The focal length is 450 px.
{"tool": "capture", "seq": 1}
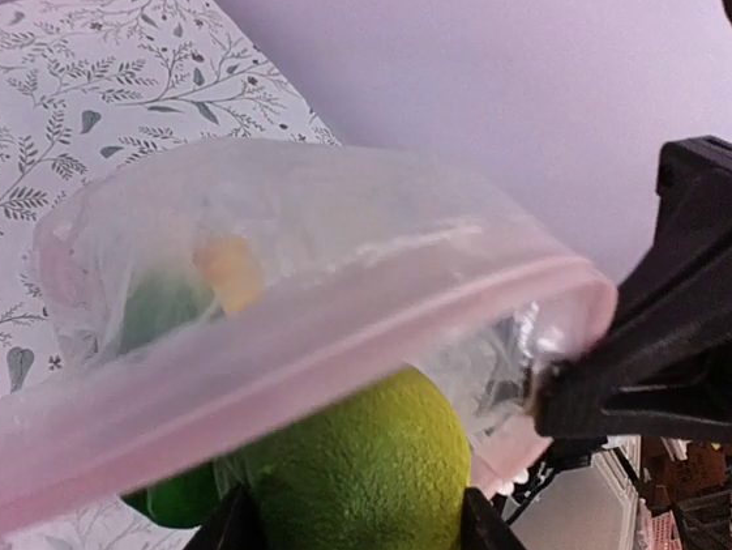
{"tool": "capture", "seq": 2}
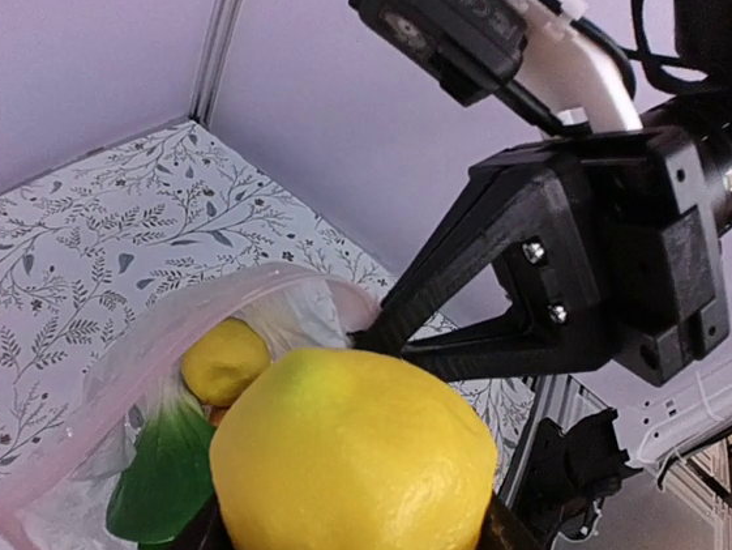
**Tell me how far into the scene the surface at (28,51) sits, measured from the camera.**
369 millimeters

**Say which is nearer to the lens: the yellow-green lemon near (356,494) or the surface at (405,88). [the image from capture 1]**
The yellow-green lemon near (356,494)

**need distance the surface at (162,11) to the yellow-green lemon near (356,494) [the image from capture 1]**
572 millimeters

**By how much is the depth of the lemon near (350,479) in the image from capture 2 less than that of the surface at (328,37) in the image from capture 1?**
477 millimeters

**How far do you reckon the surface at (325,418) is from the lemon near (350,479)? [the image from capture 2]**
10 millimeters

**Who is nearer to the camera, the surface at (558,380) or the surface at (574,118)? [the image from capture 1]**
The surface at (558,380)

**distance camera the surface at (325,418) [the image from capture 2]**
66 millimeters

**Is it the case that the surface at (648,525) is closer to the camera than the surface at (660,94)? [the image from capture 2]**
No

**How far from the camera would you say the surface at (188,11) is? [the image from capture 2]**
553 millimeters

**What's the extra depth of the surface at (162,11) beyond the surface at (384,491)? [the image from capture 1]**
364 millimeters

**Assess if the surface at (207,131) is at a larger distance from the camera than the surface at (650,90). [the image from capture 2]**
Yes

